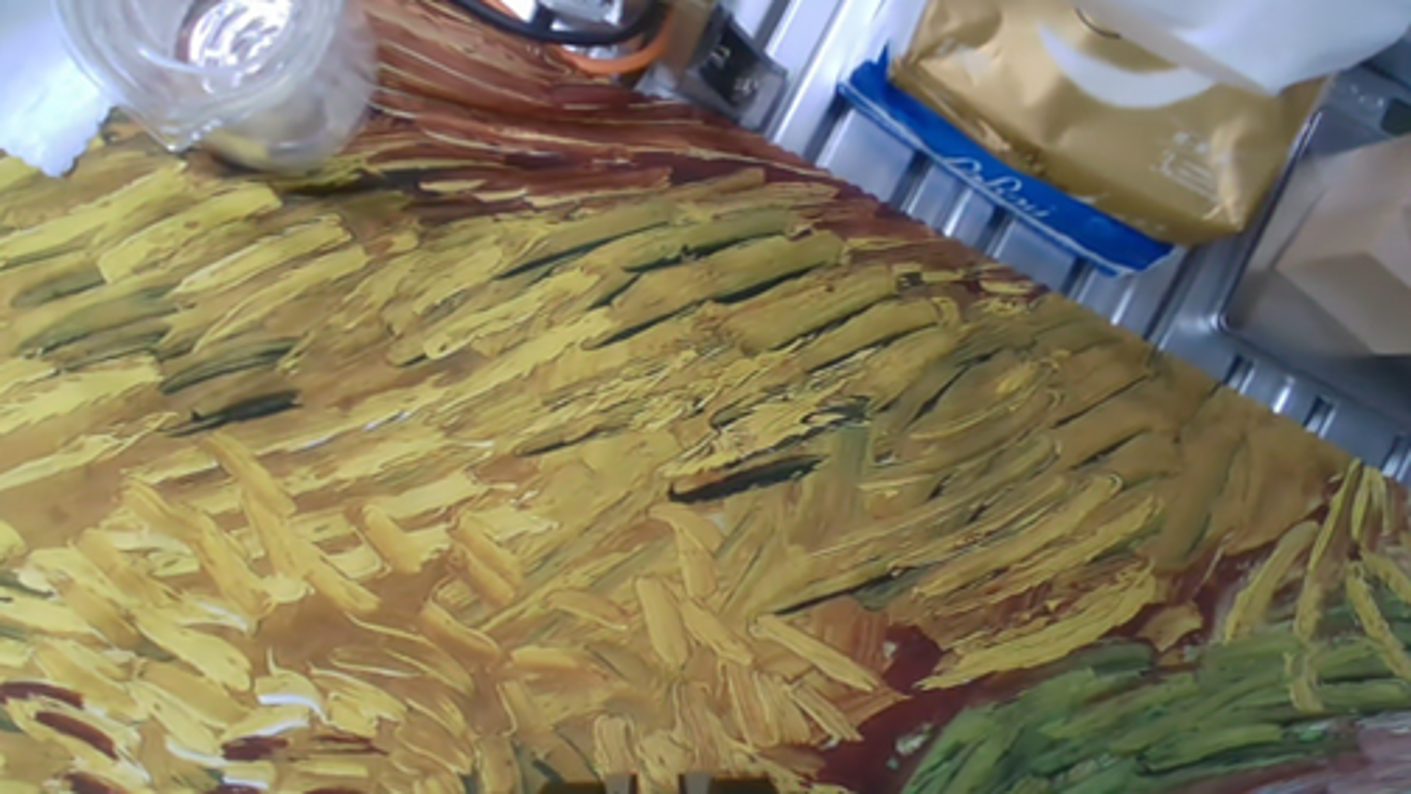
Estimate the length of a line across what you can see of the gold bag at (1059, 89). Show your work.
Physical size ≈ 13.4 cm
Edges: (916, 35), (1277, 173)
Apparent size = sqrt((1277 - 916)^2 + (173 - 35)^2) = 386 px
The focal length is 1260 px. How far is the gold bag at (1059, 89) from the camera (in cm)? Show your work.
Distance from the camera = focal length * physical size / apparent size = 1260 * 13.4 / 386 = 43.7 cm
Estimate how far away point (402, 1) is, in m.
0.489
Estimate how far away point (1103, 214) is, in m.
0.477
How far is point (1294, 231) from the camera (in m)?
0.514
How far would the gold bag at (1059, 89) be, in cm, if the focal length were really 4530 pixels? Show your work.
Distance from the camera = focal length * physical size / apparent size = 4530 * 13.4 / 386 = 157.3 cm
